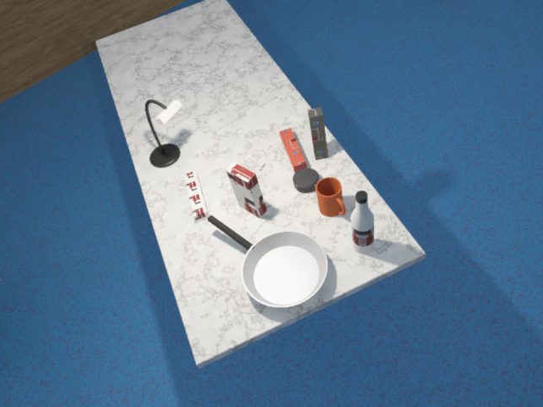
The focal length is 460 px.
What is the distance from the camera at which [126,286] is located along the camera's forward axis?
6.880ft

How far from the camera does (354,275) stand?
124.9 centimetres

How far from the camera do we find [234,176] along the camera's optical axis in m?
1.326

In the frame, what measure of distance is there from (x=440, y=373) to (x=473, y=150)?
3.702 feet

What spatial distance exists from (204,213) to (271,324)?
42.9cm

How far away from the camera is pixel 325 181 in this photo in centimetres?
136.2

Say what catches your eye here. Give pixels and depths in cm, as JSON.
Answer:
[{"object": "box", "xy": [318, 133], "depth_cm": 144.3}, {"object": "pan", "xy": [280, 266], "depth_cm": 130.3}]

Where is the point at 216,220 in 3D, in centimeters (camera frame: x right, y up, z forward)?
(-16.3, -5.2, 136.1)

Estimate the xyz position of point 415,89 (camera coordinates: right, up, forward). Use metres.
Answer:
(0.817, 0.648, 2.571)

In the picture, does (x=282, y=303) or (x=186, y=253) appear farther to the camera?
(x=186, y=253)

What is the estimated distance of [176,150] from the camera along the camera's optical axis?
5.457 ft

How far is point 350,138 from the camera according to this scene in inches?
95.34

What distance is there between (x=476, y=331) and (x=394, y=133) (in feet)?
3.632

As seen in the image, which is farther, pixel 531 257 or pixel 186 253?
pixel 531 257

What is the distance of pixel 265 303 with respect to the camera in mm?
1194

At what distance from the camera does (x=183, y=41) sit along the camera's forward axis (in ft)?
7.043

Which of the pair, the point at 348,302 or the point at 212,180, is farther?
the point at 348,302

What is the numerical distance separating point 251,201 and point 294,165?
215mm
